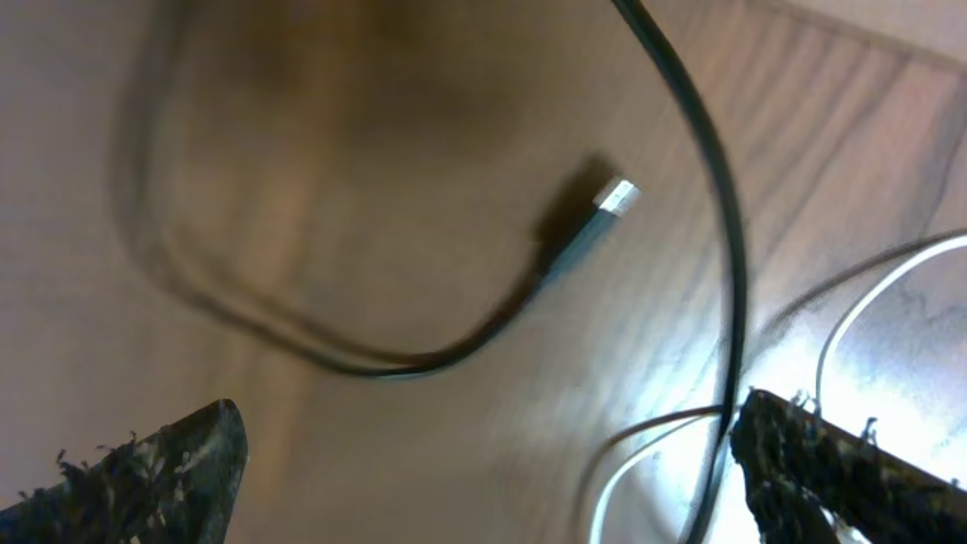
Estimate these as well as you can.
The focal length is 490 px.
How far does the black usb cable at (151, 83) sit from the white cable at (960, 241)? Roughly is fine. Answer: 30 cm
